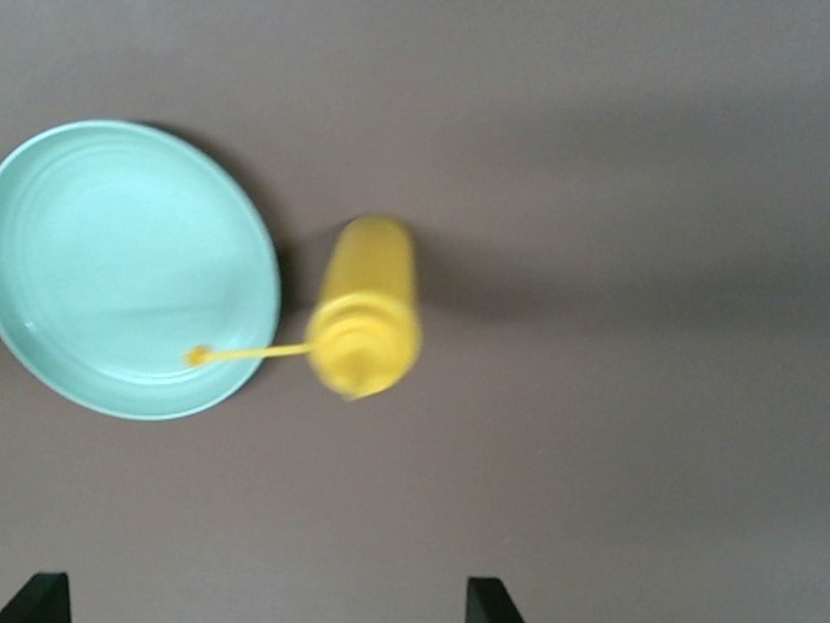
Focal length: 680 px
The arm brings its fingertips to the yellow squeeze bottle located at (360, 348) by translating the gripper 1.1 inches to the right, 1.8 inches up and 5.0 inches forward.
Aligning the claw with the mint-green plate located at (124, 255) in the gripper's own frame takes 4.5 inches to the left and 3.4 inches up.
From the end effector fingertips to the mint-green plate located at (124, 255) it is 12.7 inches.
